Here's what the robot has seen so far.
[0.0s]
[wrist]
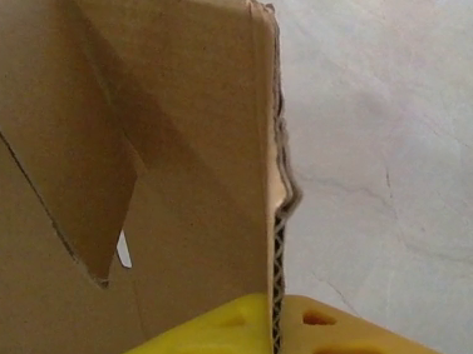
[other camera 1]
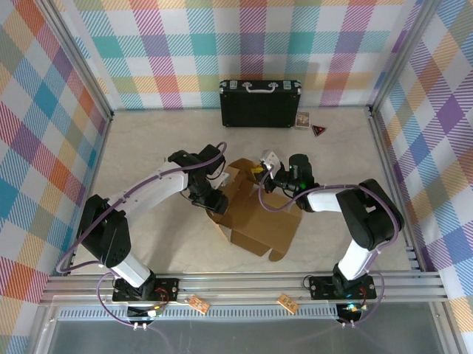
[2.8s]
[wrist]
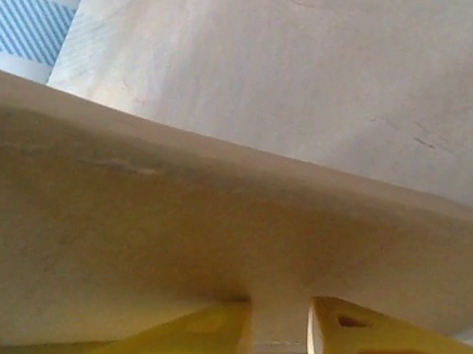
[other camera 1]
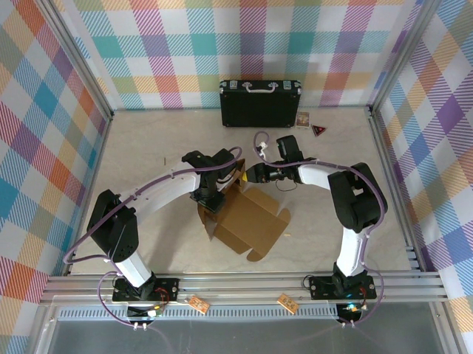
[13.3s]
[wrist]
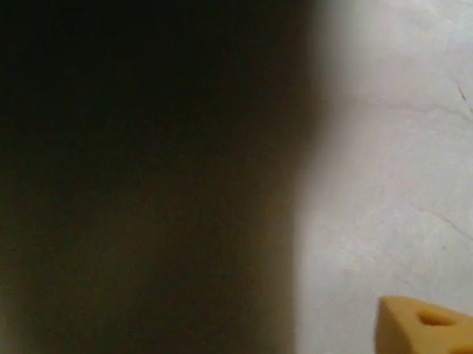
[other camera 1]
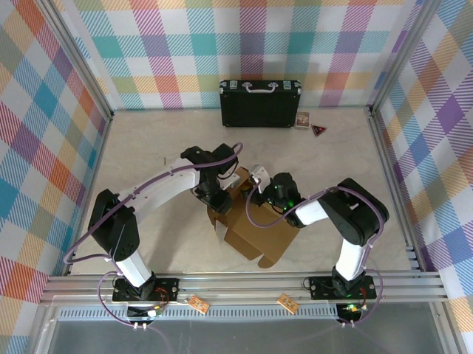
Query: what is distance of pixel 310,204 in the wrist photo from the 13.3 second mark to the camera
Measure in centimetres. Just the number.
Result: 19.5
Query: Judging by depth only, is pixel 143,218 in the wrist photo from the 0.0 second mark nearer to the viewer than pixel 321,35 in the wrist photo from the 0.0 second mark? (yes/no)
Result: yes
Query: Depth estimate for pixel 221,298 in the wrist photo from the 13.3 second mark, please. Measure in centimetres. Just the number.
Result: 17.3
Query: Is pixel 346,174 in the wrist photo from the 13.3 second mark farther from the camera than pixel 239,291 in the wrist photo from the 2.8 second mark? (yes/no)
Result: yes
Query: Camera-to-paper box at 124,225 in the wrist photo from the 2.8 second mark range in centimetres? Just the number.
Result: 6.7
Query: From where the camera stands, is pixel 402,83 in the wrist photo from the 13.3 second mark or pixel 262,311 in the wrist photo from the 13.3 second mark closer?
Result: pixel 262,311 in the wrist photo from the 13.3 second mark
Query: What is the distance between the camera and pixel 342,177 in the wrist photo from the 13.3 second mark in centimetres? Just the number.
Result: 20.2
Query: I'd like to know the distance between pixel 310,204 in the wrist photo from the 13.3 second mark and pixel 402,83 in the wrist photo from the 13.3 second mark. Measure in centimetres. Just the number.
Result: 8.8
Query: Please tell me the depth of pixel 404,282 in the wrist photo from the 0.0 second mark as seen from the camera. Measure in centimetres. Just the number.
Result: 22.4
